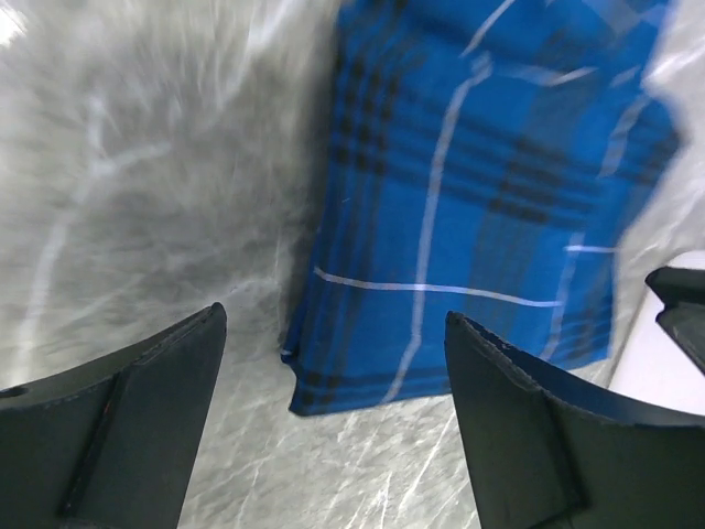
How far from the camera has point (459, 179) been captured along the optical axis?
0.678ft

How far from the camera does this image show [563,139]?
0.726ft

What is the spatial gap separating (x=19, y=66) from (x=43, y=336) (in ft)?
0.305

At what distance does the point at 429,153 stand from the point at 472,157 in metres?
0.026

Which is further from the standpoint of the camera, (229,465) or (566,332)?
(566,332)

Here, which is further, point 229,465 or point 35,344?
point 229,465

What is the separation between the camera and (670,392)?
0.453 m

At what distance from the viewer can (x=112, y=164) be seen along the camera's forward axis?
0.153 metres

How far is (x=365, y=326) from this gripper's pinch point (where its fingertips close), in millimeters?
47

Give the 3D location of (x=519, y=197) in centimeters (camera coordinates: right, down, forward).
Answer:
(8.8, -3.6, 22.4)

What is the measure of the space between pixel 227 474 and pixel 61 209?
16.0cm

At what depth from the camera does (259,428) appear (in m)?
0.234

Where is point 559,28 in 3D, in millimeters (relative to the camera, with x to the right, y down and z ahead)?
(99, -113, 202)

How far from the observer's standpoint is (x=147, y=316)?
0.179 metres

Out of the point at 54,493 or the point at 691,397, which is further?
the point at 691,397

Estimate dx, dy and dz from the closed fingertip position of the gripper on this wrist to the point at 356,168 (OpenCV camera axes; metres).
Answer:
(0.008, -0.058, 0.025)

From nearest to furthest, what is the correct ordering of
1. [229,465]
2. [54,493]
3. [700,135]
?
[54,493] → [229,465] → [700,135]

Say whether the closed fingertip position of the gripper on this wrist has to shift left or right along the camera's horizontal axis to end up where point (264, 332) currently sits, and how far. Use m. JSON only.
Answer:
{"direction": "left", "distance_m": 0.037}

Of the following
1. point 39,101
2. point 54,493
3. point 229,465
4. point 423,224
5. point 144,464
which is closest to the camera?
point 54,493

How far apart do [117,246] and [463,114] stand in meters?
0.156

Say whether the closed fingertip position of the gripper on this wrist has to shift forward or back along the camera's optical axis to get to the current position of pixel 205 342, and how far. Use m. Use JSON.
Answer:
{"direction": "back", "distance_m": 0.020}

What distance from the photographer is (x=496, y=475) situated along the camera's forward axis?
3.80 inches

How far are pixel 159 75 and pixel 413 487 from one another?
0.335 meters

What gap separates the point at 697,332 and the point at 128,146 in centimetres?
25.6

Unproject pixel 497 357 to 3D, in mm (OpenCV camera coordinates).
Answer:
(34, 21, 101)

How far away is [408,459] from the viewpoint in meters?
0.325

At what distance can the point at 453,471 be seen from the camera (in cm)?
37.2
